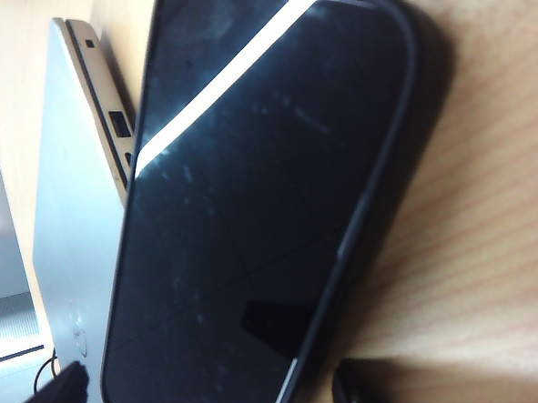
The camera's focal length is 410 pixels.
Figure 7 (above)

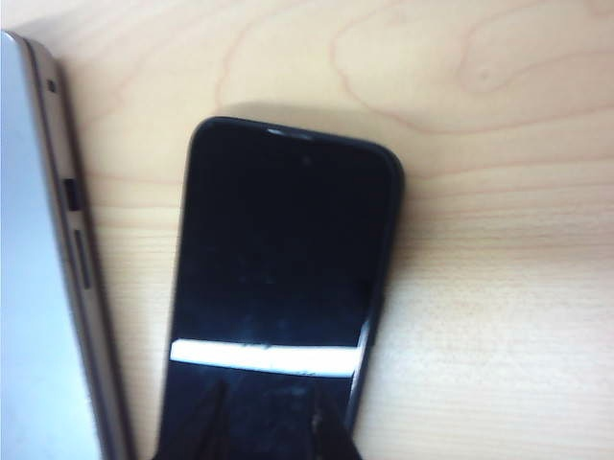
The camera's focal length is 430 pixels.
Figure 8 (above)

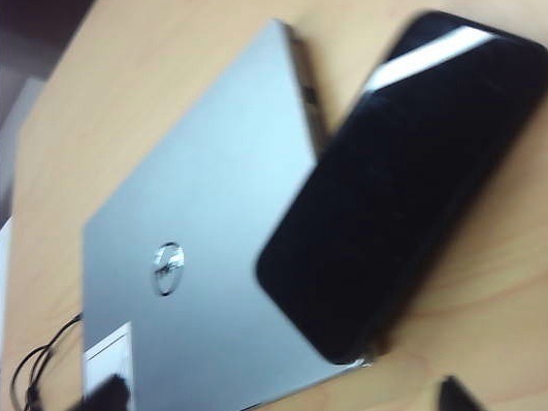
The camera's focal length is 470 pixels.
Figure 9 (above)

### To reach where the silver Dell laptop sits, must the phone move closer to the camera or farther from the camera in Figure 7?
farther

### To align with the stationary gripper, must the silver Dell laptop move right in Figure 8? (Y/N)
Y

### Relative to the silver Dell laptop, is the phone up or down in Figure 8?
up

